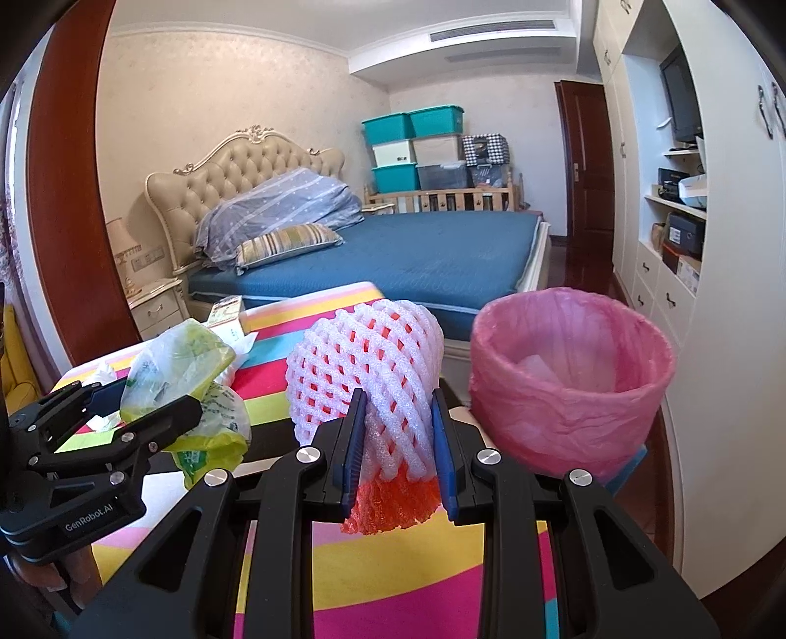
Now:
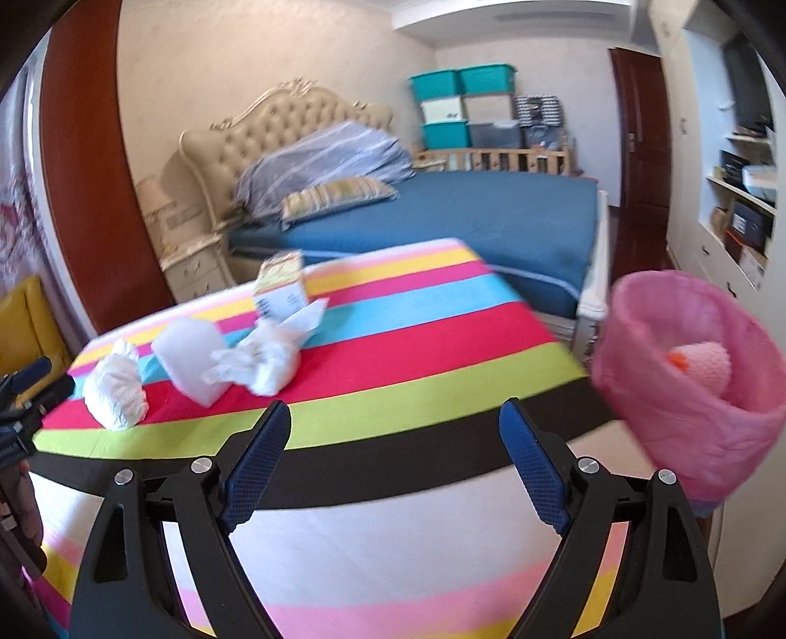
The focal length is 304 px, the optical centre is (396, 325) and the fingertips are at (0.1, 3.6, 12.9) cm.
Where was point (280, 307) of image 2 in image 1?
[224, 339]
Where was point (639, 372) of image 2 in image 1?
[482, 370]
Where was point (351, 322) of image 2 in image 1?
[276, 349]
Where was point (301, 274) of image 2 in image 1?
[240, 314]
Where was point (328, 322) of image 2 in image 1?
[260, 350]
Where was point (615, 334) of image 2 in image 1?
[473, 345]
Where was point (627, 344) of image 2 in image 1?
[477, 351]
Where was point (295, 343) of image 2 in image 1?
[233, 364]
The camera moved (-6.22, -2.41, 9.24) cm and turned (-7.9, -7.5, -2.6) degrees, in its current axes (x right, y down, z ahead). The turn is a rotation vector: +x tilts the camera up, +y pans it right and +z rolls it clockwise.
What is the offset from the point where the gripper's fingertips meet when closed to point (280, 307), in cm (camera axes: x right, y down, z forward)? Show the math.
Same point in image 1: (224, 339)
Lens distortion: too large to triangulate
Depth by eye: about 28.3 cm
Right of the camera: about -11.4 cm
Down from the camera: about -1.8 cm
From the fingertips = (right, down, depth) - fingertips = (-11.4, -1.8, 28.3) - (0.1, 3.6, 12.9) = (-11.5, -5.4, 15.4) cm
If I closed now, would that point be between the fingertips? no
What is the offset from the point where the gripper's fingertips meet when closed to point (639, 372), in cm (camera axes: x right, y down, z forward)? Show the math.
Same point in image 1: (482, 370)
Lens distortion: too large to triangulate
Depth by eye: about 16.7 cm
Right of the camera: about 17.8 cm
Down from the camera: about 3.4 cm
From the fingertips = (right, down, depth) - fingertips = (17.8, 3.4, 16.7) - (0.1, 3.6, 12.9) = (17.7, -0.2, 3.8) cm
If I closed now, would that point be between the fingertips? no
